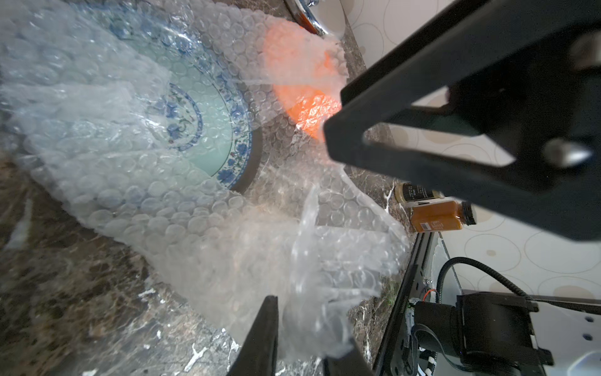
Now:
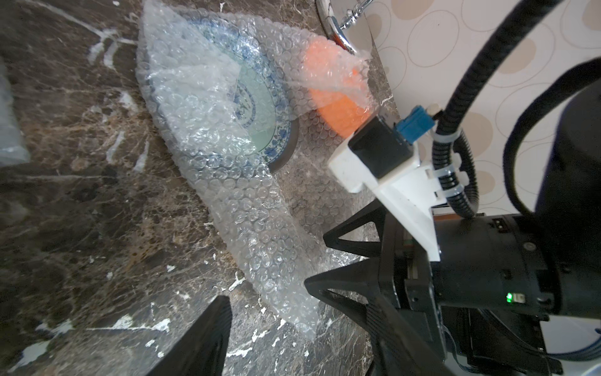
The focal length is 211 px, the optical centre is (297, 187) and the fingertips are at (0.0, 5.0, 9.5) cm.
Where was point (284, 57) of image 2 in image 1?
[237, 49]
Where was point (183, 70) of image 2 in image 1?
[68, 85]
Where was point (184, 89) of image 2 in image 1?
[69, 112]
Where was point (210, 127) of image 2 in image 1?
[122, 160]
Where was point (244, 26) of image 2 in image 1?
[176, 9]
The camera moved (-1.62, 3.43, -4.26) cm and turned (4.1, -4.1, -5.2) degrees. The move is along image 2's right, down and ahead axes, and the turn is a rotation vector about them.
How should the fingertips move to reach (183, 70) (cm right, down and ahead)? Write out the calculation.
In image 1: (68, 85)
Lens distortion: small
Corrected for the turn = (68, 85) rotated by (-4.1, 4.1, 5.2) degrees = (113, 92)
Disparity in x = 113 − 183 = -70 px
Pixels from centre = 113 − 297 = -184 px
Depth = (focal length × move right − pixels from centre × move ahead) ÷ disparity = (211 × (-1.62) − (-184) × (-4.26)) ÷ (-70) = (-341.82 − 783.84) ÷ (-70) = -1125.66 ÷ (-70) = 16.1 cm
Right of the camera ≈ -8.7 cm
Down from the camera ≈ -8.4 cm
From the fingertips = (right, down, depth) − fingertips = (-8.7, -8.4, 16.1) − (0.0, 5.0, 9.5) = (-8.7, -13.4, 6.6) cm
Between the fingers? no
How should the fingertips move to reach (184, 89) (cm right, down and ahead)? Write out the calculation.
In image 1: (69, 112)
Lens distortion: small
Corrected for the turn = (69, 112) rotated by (-4.1, 4.1, 5.2) degrees = (110, 115)
Disparity in x = 110 − 184 = -74 px
Pixels from centre = 110 − 297 = -187 px
Depth = (focal length × move right − pixels from centre × move ahead) ÷ disparity = (211 × (-1.62) − (-187) × (-4.26)) ÷ (-74) = (-341.82 − 796.62) ÷ (-74) = -1138.44 ÷ (-74) = 15.4 cm
Right of the camera ≈ -8.3 cm
Down from the camera ≈ -6.8 cm
From the fingertips = (right, down, depth) − fingertips = (-8.3, -6.8, 15.4) − (0.0, 5.0, 9.5) = (-8.3, -11.8, 5.9) cm
Between the fingers? no
